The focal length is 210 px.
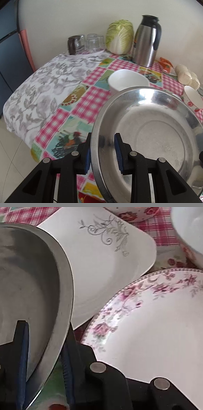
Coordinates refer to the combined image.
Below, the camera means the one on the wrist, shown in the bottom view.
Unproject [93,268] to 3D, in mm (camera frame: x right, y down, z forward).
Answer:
(-10, -48, 253)

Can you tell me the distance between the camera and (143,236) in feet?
0.75

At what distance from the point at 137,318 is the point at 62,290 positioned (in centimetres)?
10.4

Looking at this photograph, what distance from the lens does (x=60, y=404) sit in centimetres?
18.8

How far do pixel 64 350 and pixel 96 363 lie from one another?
20mm

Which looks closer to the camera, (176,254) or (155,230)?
(176,254)

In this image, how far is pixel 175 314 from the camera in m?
0.20

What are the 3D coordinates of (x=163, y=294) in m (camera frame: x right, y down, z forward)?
(0.064, -0.012, 0.211)

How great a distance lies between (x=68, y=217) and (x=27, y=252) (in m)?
0.13

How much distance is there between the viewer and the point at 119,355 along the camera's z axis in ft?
0.65

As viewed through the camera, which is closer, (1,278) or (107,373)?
(107,373)

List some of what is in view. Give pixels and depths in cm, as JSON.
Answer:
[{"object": "floral round plate", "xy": [180, 340], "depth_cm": 19.3}, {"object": "square white plate", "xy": [104, 257], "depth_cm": 25.5}]

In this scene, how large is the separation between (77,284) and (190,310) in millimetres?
132

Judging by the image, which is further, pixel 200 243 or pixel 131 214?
pixel 131 214

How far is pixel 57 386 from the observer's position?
198 millimetres

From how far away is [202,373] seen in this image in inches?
6.86

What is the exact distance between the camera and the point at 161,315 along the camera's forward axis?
8.16 inches

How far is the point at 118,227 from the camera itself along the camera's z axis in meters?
0.25
